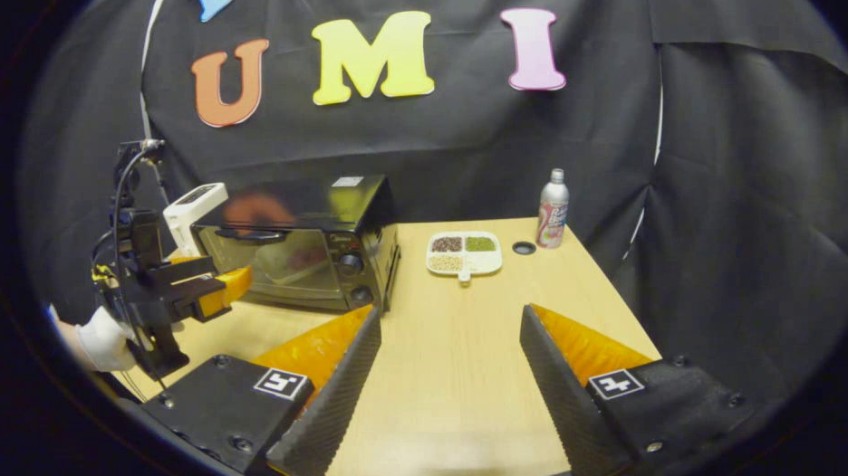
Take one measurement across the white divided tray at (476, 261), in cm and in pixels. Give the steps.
Physical size ≈ 15.9 cm
Edges: (427, 256), (501, 256)
Apparent size = 501 - 427 = 74 px
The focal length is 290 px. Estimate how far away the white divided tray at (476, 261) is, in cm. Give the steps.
Depth = focal length × physical size / apparent size = 290 × 15.9 / 74 = 62.3 cm
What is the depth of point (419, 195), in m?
0.823
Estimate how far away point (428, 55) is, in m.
0.691
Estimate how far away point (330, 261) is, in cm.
39.2
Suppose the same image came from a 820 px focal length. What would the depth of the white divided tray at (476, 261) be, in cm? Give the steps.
Depth = focal length × physical size / apparent size = 820 × 15.9 / 74 = 176.2 cm
